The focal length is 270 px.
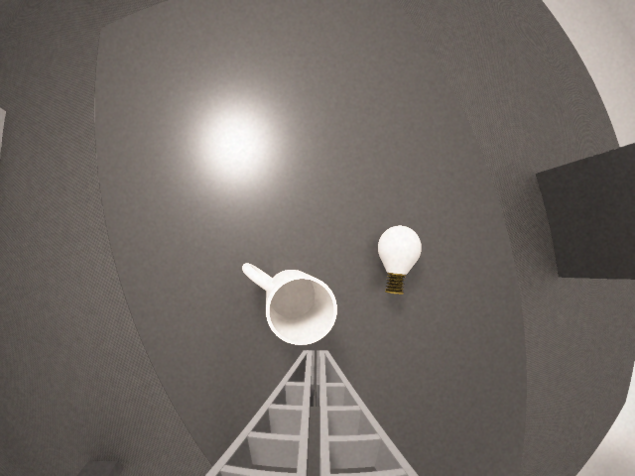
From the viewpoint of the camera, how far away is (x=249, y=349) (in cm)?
32.8

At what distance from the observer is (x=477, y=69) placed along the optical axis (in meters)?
1.259

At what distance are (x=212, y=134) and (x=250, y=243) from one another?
160mm

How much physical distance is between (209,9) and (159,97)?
0.693 feet

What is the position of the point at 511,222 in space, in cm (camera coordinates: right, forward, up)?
(104.3, 120.5, 8.3)

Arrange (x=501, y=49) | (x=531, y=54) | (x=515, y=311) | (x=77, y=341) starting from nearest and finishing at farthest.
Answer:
1. (x=515, y=311)
2. (x=77, y=341)
3. (x=501, y=49)
4. (x=531, y=54)

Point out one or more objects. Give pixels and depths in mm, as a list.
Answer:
- mug [296, 304]: 339 mm
- bulb [398, 255]: 318 mm

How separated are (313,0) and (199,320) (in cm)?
58.5

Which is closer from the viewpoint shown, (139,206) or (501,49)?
(139,206)

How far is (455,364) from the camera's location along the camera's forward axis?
15.09 inches

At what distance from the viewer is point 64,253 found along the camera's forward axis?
801 millimetres

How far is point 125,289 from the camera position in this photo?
0.301 meters

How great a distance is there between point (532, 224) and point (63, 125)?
8.347 feet

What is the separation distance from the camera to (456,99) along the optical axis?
1.377 feet

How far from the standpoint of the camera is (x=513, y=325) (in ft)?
1.357

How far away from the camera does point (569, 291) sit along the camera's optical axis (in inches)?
51.60

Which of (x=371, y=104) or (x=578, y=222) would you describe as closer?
(x=371, y=104)

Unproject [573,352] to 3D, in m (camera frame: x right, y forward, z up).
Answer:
(2.020, 1.322, -0.903)
